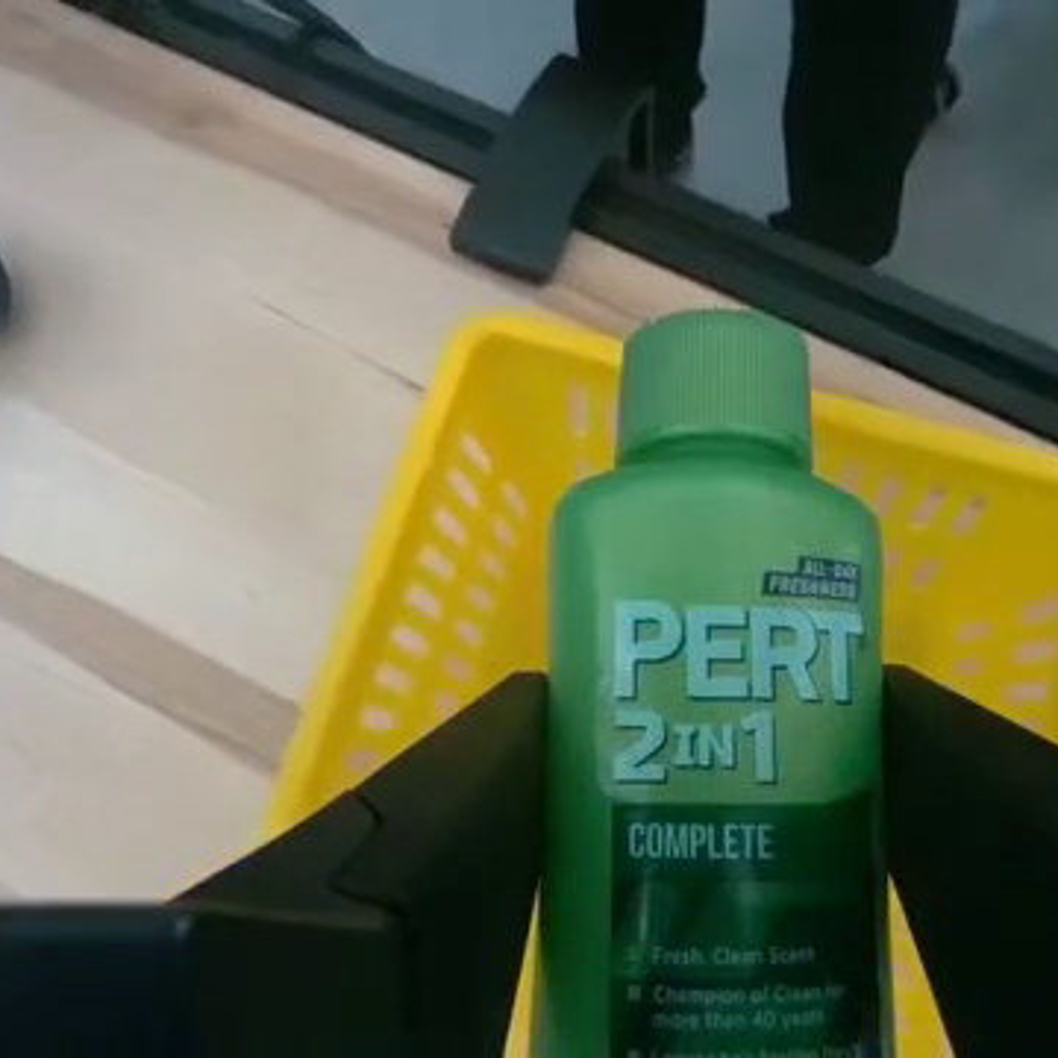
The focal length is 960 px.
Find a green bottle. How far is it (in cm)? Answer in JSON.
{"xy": [712, 921], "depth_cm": 8.3}
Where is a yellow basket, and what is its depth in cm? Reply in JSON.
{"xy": [1012, 524], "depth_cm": 16.7}
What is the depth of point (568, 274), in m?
0.232
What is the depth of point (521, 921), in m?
0.089
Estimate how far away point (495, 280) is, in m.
0.232
